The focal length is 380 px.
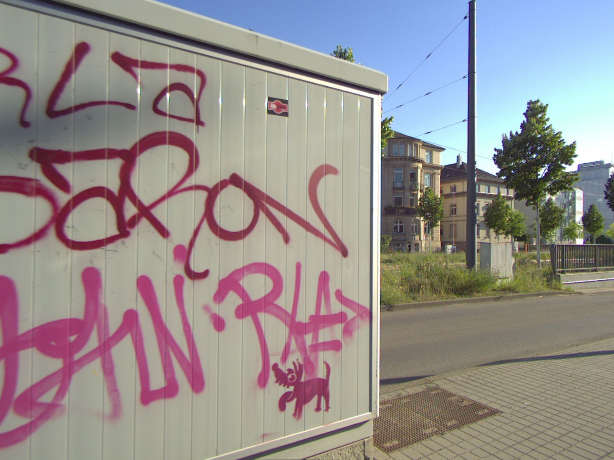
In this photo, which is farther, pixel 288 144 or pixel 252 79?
pixel 288 144

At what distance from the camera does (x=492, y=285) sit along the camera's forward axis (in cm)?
1165

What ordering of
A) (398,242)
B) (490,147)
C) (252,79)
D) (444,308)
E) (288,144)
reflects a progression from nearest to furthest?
1. (252,79)
2. (288,144)
3. (444,308)
4. (490,147)
5. (398,242)

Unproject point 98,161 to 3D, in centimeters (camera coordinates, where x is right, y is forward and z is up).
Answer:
(-64, 115, 20)

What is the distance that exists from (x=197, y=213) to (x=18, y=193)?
499mm

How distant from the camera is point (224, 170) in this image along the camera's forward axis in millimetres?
1524

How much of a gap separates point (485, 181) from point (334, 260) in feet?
244

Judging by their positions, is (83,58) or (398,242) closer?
(83,58)

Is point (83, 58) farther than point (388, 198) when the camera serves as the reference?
No

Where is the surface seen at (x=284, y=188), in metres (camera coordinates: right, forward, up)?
(-0.10, 1.67, 0.18)

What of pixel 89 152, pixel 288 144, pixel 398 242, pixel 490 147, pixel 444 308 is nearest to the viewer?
pixel 89 152

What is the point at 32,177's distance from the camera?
3.36 ft

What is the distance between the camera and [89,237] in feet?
3.96

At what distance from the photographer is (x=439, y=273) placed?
10.9 m

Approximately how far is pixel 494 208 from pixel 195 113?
134ft

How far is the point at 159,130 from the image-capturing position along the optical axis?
1.36 metres

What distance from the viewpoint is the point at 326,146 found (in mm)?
1729

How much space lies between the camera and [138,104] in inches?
50.7

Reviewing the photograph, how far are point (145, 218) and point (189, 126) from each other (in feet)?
1.13

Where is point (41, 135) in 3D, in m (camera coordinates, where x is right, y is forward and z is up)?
(-0.73, 1.03, 0.25)

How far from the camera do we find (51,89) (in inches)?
46.5

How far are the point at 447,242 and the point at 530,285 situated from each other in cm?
4715

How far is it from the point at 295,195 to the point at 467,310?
741 cm
